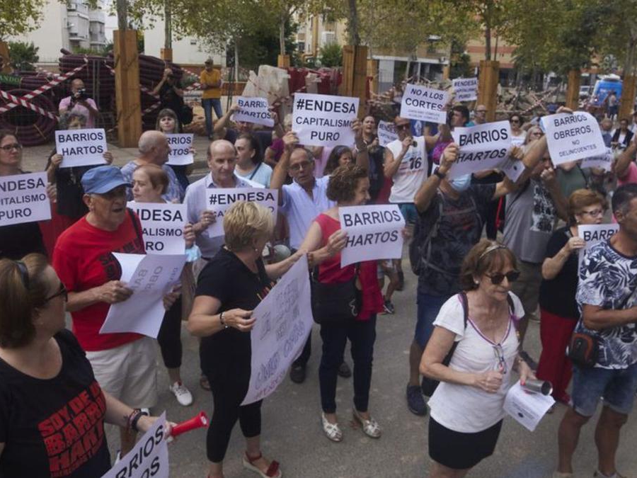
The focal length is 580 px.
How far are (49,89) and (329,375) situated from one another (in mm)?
12298

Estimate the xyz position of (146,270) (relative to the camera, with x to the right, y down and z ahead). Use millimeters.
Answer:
(-900, 164, 3105)

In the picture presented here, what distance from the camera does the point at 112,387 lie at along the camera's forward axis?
3385 millimetres

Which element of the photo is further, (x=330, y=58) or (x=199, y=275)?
(x=330, y=58)

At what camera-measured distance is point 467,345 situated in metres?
2.83

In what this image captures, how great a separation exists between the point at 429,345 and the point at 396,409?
5.79ft

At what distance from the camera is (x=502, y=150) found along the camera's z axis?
452 centimetres

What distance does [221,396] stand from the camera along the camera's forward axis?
3.26 metres

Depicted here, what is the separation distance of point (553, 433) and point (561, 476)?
61 centimetres

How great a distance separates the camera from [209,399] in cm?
455

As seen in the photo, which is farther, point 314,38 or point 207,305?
point 314,38

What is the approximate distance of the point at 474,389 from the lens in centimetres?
281

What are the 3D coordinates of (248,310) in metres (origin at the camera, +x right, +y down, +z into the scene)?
(-0.36, 0.37, 3.00)

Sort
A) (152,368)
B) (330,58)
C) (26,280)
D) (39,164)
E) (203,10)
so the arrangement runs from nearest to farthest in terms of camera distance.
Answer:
1. (26,280)
2. (152,368)
3. (39,164)
4. (203,10)
5. (330,58)

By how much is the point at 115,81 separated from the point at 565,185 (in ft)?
40.2

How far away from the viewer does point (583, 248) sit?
11.7ft

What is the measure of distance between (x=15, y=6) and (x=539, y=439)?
26.6 meters

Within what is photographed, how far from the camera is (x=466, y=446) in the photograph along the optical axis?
9.52 feet

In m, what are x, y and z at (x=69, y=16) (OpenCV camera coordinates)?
(-33.12, -29.70, 79.48)

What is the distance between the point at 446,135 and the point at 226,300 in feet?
13.2

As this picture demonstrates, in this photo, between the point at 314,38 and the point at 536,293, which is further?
the point at 314,38

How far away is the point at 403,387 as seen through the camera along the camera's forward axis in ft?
15.7

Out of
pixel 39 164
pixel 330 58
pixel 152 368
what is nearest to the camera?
pixel 152 368
